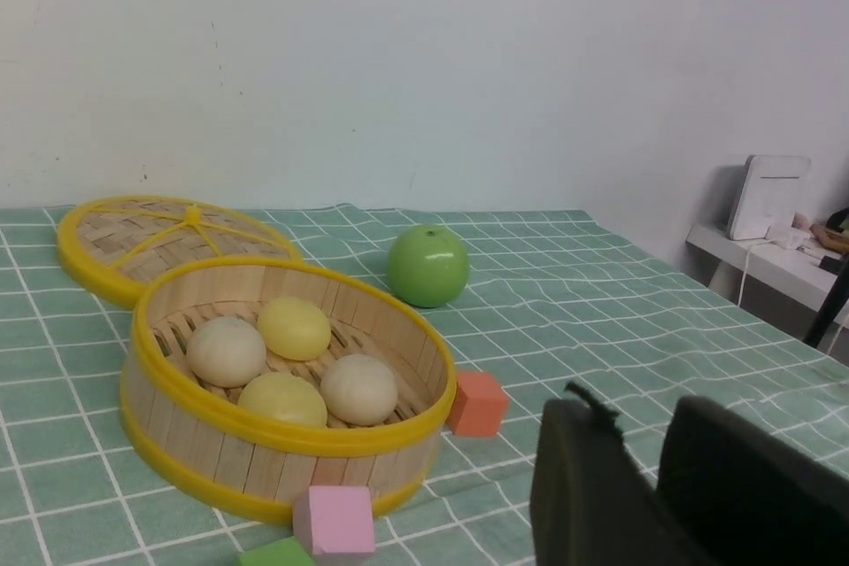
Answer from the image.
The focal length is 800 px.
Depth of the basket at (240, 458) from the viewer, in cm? 45.1cm
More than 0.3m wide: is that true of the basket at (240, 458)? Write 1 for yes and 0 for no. 0
